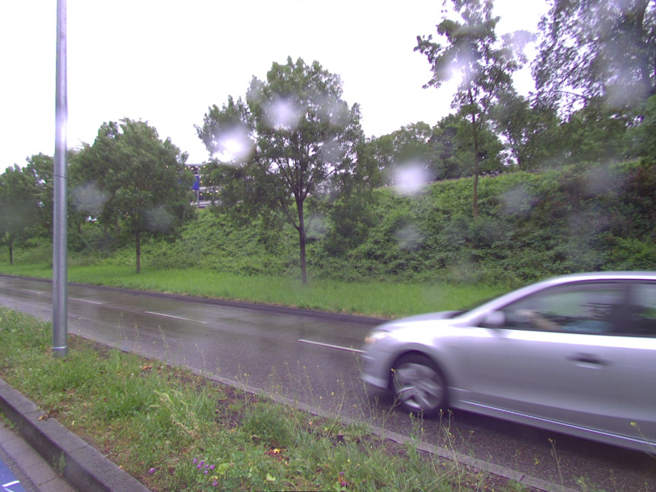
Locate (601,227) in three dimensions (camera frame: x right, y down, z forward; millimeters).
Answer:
(10439, -692, 16373)

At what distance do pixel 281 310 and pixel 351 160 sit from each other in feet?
20.9

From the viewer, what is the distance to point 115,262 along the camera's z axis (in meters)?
35.1

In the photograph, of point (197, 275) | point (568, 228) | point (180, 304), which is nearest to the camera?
point (180, 304)

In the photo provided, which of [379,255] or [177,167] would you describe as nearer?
[379,255]

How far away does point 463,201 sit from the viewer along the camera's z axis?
74.4 feet

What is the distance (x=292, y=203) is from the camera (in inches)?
719

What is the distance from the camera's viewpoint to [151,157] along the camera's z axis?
2462cm

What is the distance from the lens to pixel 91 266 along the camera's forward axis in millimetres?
36109

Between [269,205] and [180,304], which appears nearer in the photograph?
[180,304]

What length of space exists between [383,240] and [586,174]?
10.0m

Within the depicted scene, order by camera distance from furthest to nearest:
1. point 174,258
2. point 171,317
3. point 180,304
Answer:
1. point 174,258
2. point 180,304
3. point 171,317

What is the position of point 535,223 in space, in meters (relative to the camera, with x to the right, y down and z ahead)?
(9.23, -0.98, 18.95)

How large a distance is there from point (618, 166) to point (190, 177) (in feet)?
76.4

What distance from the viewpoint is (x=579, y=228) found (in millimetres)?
17109

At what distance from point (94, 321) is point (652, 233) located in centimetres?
1895

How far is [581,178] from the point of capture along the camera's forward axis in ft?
63.7

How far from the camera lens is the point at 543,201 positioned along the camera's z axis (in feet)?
65.2

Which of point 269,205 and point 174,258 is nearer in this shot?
point 269,205

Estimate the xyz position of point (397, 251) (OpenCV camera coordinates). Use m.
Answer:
(3.49, 0.26, 20.96)

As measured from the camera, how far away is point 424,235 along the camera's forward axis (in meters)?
21.2

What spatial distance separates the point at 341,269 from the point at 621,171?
1350 cm

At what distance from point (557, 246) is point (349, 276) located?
848cm
